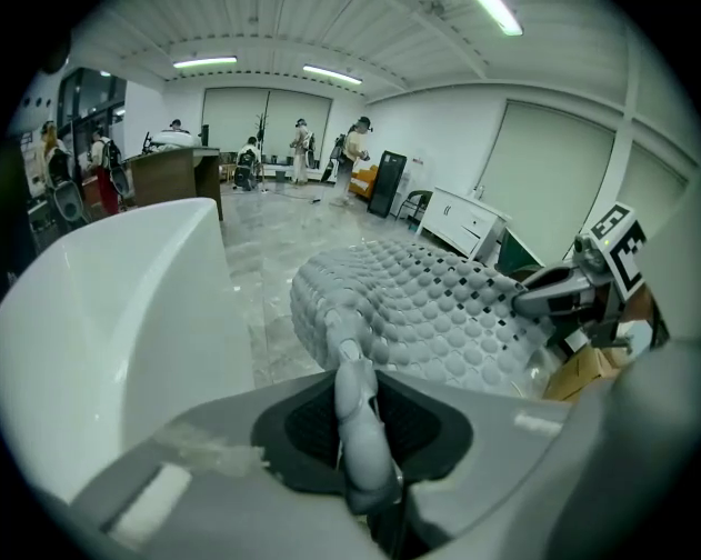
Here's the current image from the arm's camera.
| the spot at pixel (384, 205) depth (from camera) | 258.5 centimeters |
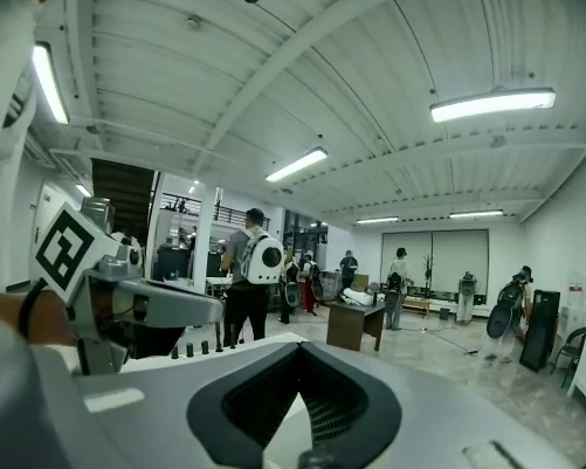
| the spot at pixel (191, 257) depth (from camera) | 322.0 centimeters |
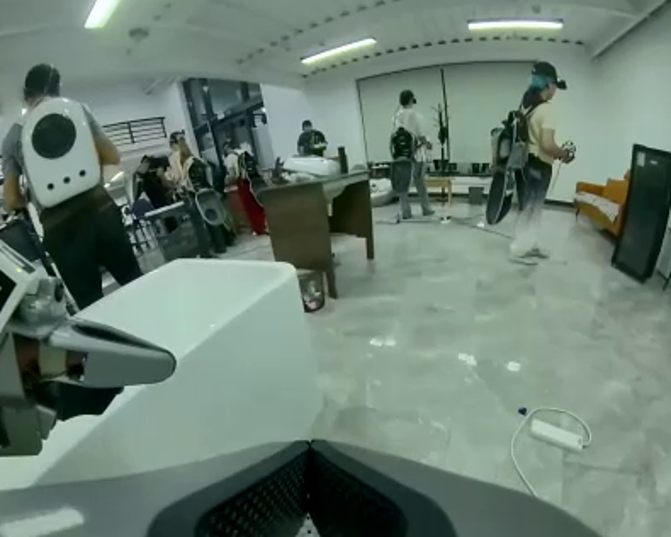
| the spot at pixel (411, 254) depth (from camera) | 228.5 centimeters |
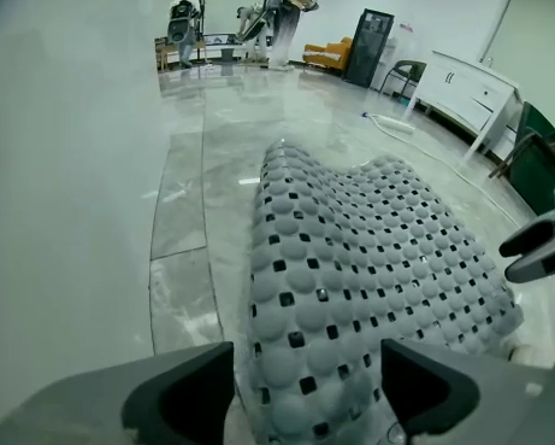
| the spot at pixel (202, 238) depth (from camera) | 20.6 centimeters |
